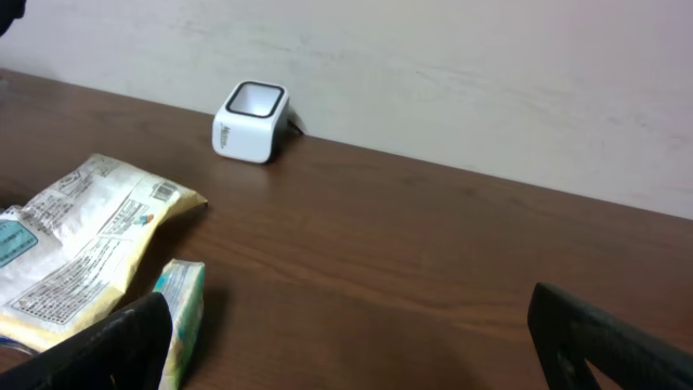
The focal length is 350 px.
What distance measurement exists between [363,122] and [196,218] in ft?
1.081

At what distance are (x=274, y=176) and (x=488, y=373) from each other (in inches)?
13.69

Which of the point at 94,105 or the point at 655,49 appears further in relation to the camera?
the point at 94,105

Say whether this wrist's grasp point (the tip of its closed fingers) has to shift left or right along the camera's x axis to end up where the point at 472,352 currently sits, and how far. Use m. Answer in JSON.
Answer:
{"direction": "right", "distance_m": 0.109}

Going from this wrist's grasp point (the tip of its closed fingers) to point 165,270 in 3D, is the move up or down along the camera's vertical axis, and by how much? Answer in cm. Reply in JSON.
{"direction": "down", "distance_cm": 2.1}

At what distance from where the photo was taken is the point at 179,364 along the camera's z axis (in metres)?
0.228

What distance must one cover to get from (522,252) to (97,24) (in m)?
0.783

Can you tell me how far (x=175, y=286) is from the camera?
9.52 inches

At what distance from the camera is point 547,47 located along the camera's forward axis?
49.9cm

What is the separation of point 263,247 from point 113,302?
0.142 meters

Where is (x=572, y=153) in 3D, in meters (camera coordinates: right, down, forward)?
(0.368, -0.065, 0.560)

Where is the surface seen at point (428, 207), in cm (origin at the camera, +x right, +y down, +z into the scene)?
(11.7, 1.9, 48.4)

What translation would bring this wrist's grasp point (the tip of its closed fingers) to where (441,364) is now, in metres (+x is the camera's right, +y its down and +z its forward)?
(0.079, 0.102, 0.185)

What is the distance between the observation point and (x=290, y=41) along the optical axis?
1.866ft

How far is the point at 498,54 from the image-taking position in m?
0.516

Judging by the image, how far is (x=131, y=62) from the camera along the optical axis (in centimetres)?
64.3

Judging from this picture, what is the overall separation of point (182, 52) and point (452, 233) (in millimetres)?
544

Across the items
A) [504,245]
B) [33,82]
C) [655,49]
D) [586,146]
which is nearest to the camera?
[504,245]

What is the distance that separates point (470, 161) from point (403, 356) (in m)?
0.407

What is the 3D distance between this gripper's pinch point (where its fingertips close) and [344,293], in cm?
24.1

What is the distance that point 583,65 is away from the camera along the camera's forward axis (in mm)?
501

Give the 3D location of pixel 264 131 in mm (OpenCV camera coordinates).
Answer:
(-110, -87, 492)

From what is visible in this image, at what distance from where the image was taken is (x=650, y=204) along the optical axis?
573 mm

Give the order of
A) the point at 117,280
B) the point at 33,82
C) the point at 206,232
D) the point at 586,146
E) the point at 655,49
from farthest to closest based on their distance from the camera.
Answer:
the point at 33,82, the point at 586,146, the point at 655,49, the point at 206,232, the point at 117,280

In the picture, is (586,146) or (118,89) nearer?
(586,146)

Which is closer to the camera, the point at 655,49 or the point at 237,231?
the point at 237,231

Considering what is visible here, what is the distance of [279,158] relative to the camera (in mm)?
544
